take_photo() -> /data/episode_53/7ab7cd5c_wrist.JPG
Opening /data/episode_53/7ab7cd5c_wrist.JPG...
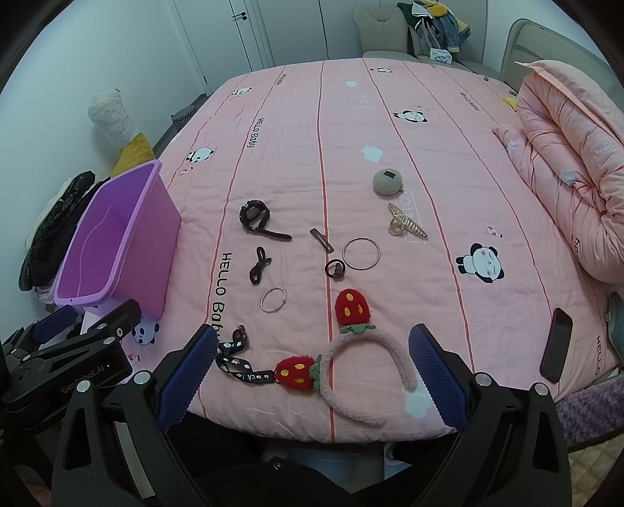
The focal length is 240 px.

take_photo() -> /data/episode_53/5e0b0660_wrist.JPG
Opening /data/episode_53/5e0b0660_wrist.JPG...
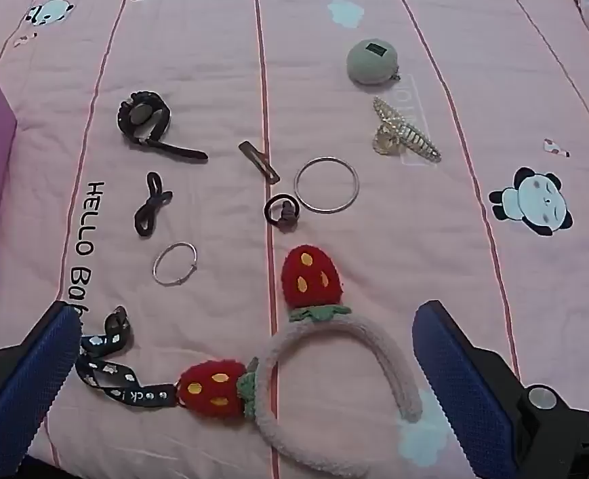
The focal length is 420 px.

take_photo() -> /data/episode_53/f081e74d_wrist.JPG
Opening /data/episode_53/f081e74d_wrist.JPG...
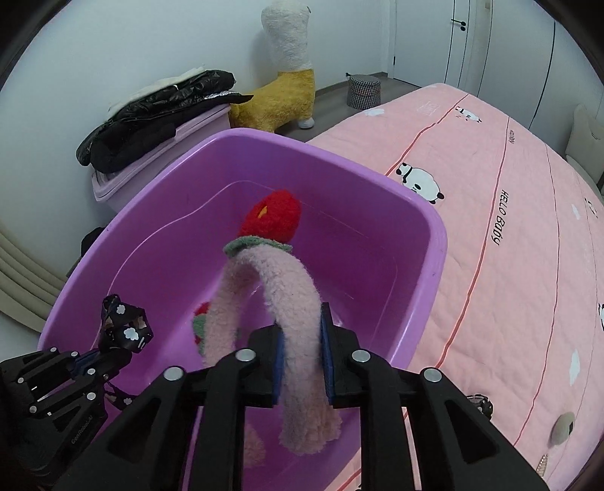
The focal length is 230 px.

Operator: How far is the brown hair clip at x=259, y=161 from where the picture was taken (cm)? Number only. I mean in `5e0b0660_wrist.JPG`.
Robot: 48.4
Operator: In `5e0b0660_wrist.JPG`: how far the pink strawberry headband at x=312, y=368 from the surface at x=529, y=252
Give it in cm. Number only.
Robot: 27.7
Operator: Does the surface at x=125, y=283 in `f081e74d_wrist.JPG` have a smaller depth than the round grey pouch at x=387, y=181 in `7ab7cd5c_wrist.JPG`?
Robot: Yes
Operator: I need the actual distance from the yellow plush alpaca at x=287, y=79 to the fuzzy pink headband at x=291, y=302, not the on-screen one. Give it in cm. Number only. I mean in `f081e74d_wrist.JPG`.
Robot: 147.7
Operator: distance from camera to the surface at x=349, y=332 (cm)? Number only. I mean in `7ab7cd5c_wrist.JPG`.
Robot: 36.2
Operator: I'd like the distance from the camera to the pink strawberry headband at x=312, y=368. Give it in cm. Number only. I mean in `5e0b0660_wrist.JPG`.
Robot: 38.7
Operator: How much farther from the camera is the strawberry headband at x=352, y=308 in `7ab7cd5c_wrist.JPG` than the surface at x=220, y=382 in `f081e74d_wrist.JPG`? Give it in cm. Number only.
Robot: 31.5
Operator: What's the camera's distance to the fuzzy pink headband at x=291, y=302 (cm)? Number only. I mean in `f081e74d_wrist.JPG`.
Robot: 11.1
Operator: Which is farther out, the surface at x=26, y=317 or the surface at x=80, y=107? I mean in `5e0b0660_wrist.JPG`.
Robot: surface at x=80, y=107
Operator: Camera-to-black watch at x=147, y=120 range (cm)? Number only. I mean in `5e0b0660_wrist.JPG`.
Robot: 51.6
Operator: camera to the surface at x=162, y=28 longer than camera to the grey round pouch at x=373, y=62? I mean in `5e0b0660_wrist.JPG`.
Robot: Yes
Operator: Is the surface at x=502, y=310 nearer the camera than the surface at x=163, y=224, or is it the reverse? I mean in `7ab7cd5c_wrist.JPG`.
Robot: surface at x=502, y=310
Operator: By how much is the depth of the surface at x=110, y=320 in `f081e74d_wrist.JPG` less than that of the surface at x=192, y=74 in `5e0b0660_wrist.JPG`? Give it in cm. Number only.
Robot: 41.4
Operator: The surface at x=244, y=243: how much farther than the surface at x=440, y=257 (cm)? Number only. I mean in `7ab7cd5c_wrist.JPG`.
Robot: 8.0
